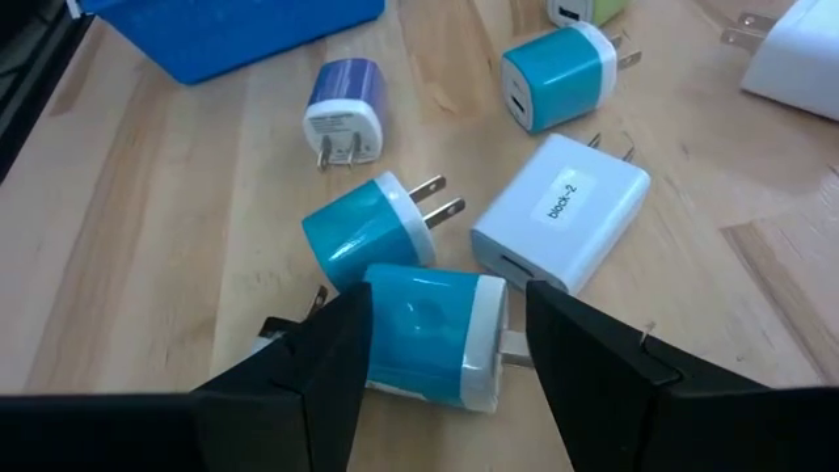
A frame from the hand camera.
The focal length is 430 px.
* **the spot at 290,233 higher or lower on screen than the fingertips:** higher
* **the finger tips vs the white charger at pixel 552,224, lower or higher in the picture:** lower
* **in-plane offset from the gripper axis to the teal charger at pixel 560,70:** right by 4 centimeters / up by 6 centimeters
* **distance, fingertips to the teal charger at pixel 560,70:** 10 centimeters
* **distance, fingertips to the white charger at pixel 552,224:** 4 centimeters
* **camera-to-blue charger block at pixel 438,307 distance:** 11 centimeters
